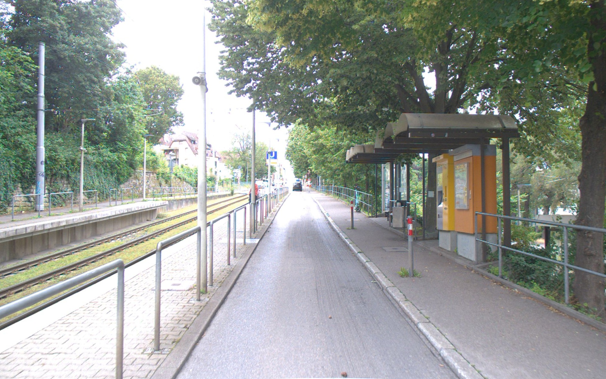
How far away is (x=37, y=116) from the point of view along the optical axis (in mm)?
27207

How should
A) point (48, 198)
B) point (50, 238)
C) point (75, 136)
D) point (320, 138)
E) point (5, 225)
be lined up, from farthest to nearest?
point (320, 138), point (75, 136), point (48, 198), point (50, 238), point (5, 225)

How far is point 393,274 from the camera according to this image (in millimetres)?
8649

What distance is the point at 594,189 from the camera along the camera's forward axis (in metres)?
6.90

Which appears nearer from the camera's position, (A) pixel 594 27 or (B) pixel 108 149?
(A) pixel 594 27

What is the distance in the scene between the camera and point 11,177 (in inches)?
901

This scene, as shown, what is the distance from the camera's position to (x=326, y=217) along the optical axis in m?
23.7

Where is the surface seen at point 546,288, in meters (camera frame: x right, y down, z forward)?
(3.44, 1.33, 7.34)

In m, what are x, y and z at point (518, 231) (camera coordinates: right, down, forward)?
(3.87, 0.72, 9.36)

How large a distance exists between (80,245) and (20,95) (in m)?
9.42

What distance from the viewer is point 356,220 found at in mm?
20926

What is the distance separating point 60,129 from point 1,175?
9007 mm

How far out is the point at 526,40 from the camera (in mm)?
7179

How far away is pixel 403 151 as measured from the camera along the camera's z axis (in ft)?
45.4

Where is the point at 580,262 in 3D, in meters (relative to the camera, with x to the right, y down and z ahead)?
(3.74, 0.94, 7.00)

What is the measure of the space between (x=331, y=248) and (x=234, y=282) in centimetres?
512

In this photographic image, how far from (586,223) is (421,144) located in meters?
5.75

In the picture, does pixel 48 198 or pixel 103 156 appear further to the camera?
pixel 103 156

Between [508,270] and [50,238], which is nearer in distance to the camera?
[508,270]

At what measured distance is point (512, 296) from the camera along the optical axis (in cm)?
670

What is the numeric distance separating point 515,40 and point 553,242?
366cm

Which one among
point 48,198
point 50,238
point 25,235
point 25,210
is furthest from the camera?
point 48,198

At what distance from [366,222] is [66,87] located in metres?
17.9
